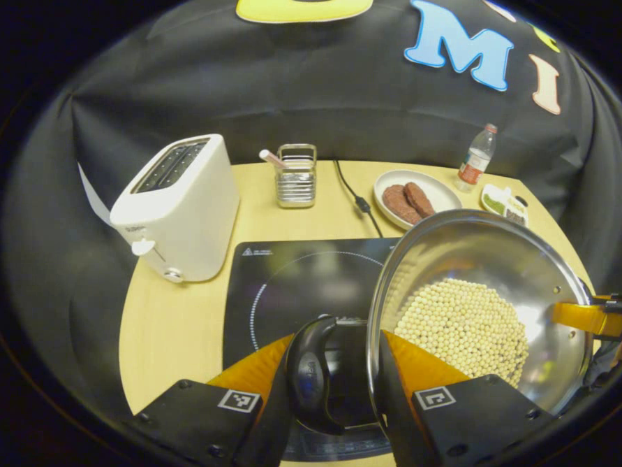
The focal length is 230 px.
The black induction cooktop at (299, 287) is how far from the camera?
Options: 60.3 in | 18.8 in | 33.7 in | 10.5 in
10.5 in
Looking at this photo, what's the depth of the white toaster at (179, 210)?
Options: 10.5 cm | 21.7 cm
21.7 cm
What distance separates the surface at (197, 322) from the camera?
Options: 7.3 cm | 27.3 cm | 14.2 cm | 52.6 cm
27.3 cm
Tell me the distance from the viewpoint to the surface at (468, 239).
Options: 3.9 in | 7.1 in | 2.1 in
7.1 in
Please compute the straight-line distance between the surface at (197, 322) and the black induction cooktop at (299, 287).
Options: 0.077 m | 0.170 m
0.170 m
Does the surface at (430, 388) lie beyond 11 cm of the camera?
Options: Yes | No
No
